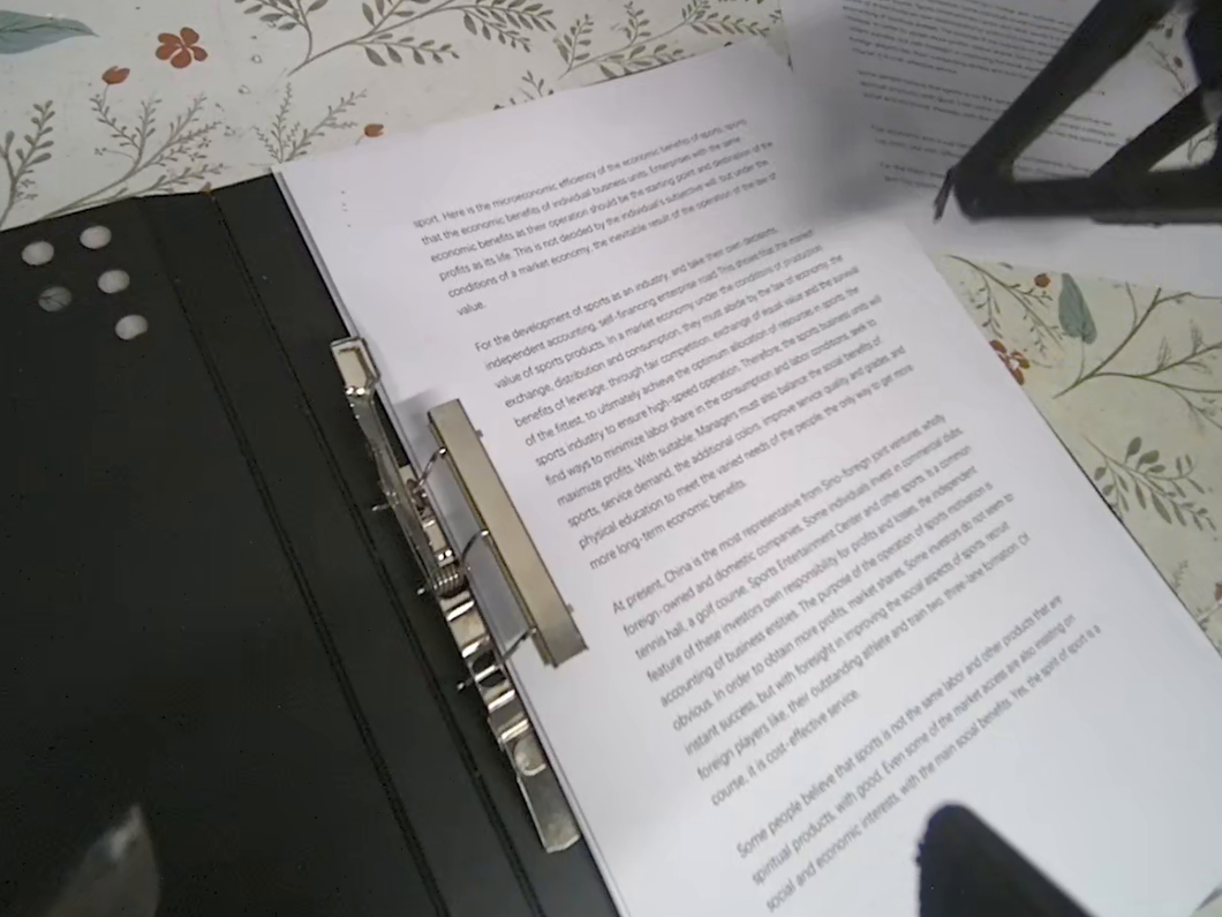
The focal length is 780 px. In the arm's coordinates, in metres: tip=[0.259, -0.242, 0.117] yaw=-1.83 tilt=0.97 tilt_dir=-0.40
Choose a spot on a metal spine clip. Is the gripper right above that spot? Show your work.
Metal spine clip: pixel (553, 632)
Going straight down, the gripper lands at: (437, 857)
Gap right in the image ≈ 0.022 m
Gap up in the image ≈ 0.044 m
Image right, in the arm's axes = (cos(yaw), sin(yaw)) = (cos(-1.83), sin(-1.83)) = (-0.256, -0.967)
Image up, in the arm's axes = (-sin(yaw), cos(yaw)) = (0.967, -0.256)
Move = gap right × image right + gap up × image up = 0.022 × (-0.256, -0.967) + 0.044 × (0.967, -0.256) = (0.037, -0.033) m
Goal = tip + move = (0.259, -0.242) + (0.037, -0.033) = (0.296, -0.275) m
Length of the move = √(0.037² + (-0.033)²) = 0.050 m
Lined up (within 0.02 m)? 0.050 ≥ 0.02, so no
